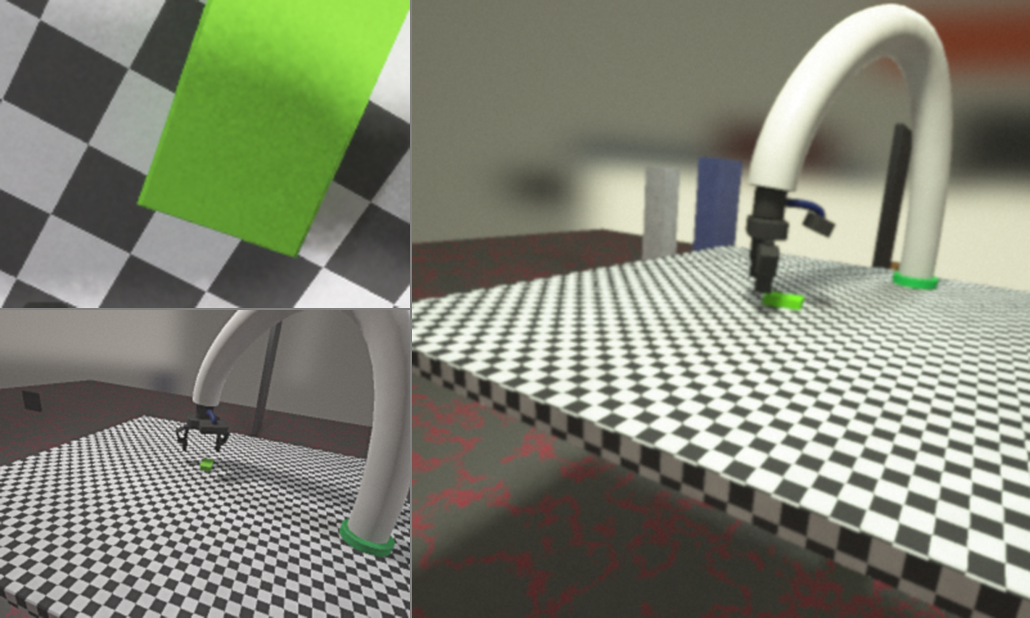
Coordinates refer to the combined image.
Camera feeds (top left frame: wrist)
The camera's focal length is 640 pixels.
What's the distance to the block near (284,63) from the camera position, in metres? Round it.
Depth: 0.10 m.
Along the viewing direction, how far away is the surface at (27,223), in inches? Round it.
Depth: 5 in.
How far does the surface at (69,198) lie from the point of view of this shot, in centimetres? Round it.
14 cm from the camera.
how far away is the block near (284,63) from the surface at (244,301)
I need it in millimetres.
Around 61 mm, point to point.
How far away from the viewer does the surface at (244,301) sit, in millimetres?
It's 141 mm away.
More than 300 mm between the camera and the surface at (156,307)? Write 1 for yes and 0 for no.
0
